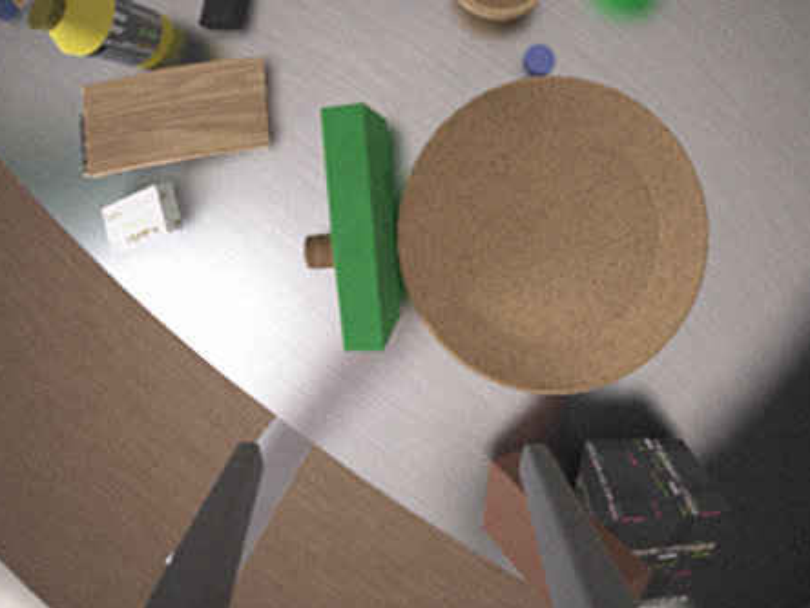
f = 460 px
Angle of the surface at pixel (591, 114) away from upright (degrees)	60
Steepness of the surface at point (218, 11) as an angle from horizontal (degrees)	0
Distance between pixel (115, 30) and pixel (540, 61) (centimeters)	31.2
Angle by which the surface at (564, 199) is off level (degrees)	0
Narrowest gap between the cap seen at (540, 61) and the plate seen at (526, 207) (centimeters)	1.0
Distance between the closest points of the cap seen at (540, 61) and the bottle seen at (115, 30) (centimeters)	29.3
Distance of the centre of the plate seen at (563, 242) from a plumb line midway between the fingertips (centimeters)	8.9
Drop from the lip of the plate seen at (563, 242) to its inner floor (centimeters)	2.2
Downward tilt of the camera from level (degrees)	73
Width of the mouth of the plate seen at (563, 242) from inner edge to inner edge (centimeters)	22.6
